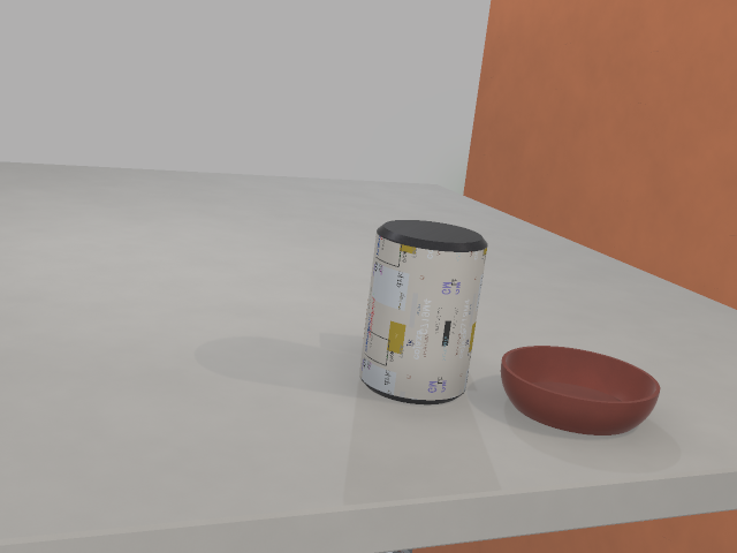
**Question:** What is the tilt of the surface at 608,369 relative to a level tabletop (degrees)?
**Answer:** 80

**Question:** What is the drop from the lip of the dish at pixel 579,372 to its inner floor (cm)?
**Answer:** 2.4

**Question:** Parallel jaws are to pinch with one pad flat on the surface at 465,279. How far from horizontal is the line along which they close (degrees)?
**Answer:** 0

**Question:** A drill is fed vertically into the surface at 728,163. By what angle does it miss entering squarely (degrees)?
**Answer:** 90

